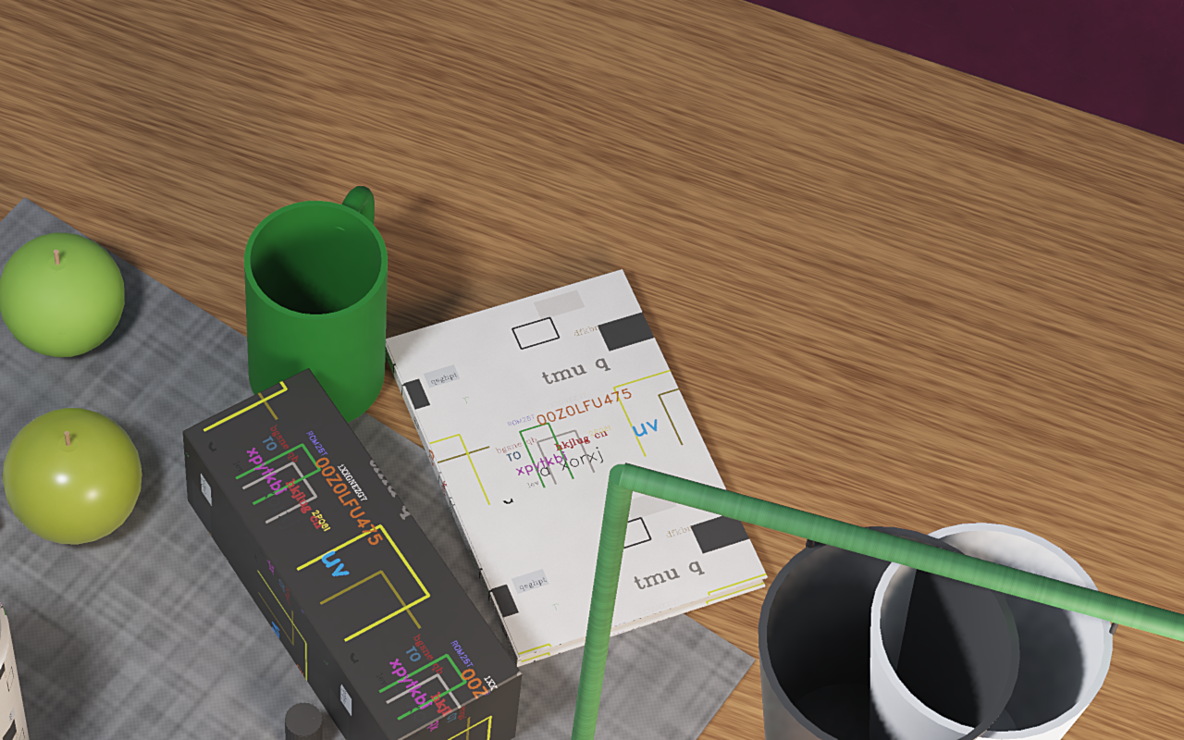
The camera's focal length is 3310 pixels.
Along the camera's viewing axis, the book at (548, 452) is 1.7 m out.
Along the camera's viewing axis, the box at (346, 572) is 1.6 m out.
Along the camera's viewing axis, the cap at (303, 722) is 1.6 m out.
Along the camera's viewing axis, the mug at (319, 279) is 1.7 m out.
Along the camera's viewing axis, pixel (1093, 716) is 1.6 m out.
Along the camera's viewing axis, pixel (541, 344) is 1.7 m out.
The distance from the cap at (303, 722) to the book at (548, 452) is 0.2 m.
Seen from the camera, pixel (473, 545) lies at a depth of 1.7 m.
